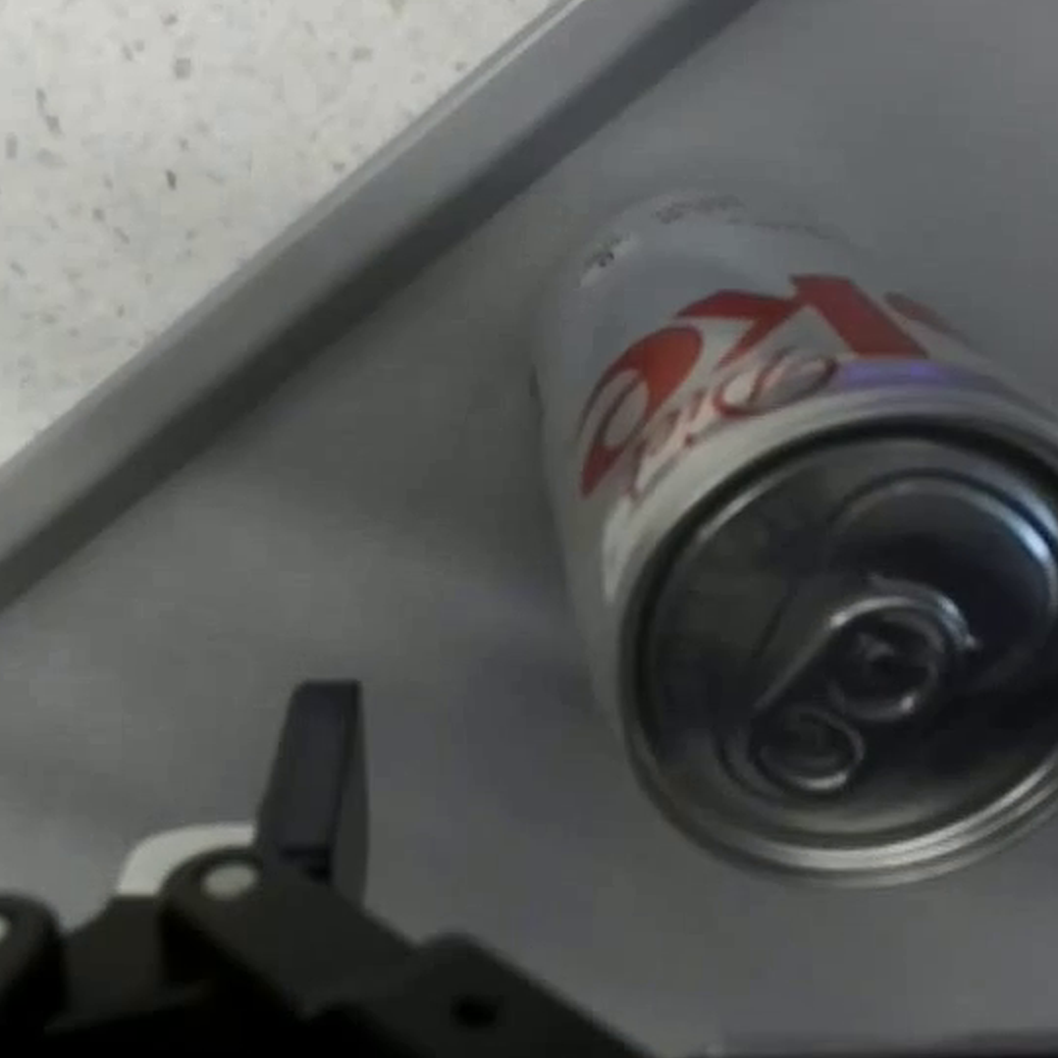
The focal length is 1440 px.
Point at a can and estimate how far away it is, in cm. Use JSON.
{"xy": [854, 540], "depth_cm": 14.9}
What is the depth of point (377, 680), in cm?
27.3
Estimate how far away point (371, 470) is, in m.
0.26
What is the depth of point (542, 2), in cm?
22.1
